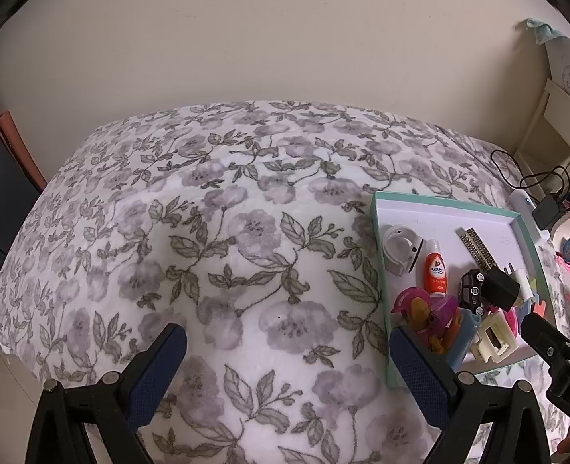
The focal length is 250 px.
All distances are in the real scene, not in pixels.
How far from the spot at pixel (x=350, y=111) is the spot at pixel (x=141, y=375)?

22.3 inches

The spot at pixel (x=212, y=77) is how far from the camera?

20.4 inches

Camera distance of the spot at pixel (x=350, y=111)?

19.3 inches

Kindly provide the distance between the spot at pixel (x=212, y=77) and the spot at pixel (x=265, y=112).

7.5 inches

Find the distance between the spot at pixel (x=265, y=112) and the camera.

19.6 inches

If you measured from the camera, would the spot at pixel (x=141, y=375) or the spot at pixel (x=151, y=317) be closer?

the spot at pixel (x=141, y=375)

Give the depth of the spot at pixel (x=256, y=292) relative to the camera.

10.3 inches

